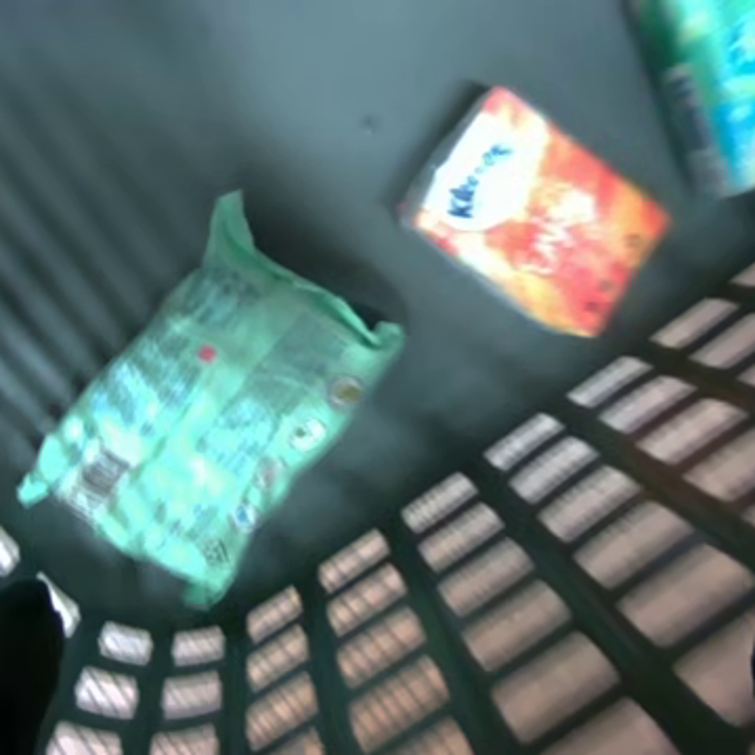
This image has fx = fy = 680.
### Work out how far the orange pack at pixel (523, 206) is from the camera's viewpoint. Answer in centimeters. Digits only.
21.9

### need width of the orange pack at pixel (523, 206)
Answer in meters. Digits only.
0.051

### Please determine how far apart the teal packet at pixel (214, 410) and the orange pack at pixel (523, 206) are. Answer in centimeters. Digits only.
12.0

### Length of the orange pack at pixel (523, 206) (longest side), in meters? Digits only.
0.076

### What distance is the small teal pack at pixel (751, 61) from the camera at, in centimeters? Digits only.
21.5

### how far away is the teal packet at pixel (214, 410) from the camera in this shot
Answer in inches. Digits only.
8.8

